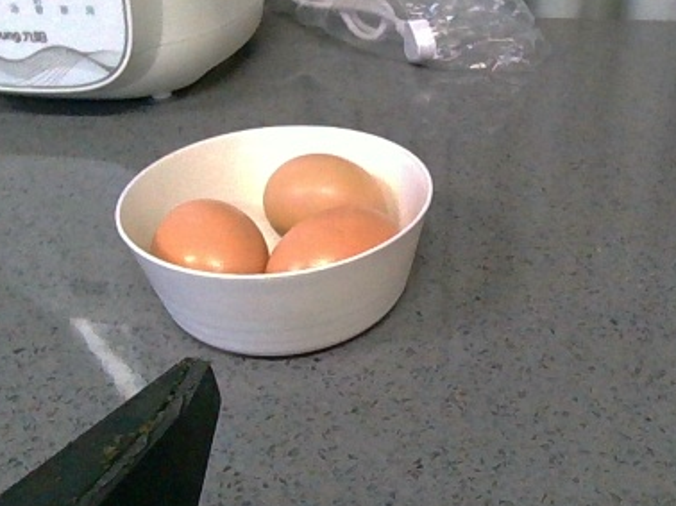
gripper approach offset of the bowl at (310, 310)	11.7 cm
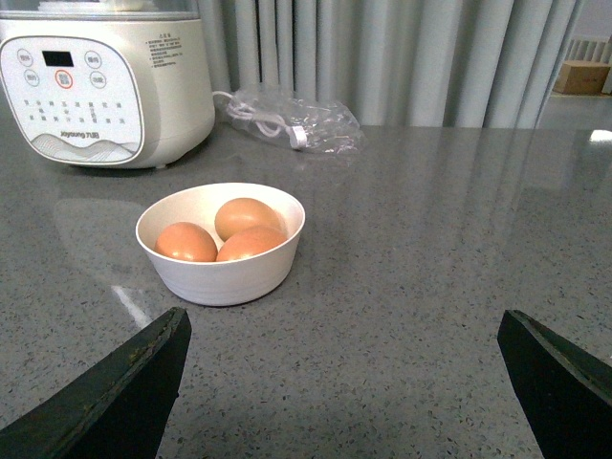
gripper approach offset of the bowl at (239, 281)	11.7 cm
